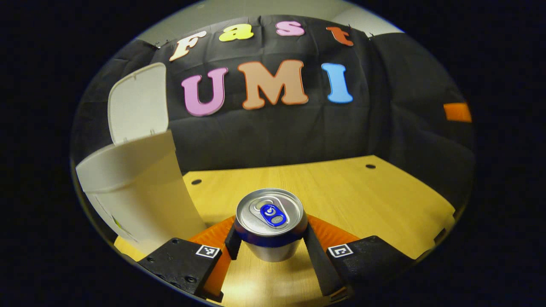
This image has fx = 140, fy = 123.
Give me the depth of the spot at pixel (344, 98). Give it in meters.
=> 0.620
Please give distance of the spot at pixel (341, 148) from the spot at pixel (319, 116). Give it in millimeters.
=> 262
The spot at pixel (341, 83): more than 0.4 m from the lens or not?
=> yes
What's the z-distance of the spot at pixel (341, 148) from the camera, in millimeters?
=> 743
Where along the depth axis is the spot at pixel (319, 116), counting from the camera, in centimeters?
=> 67.6
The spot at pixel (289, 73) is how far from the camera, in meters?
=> 0.585
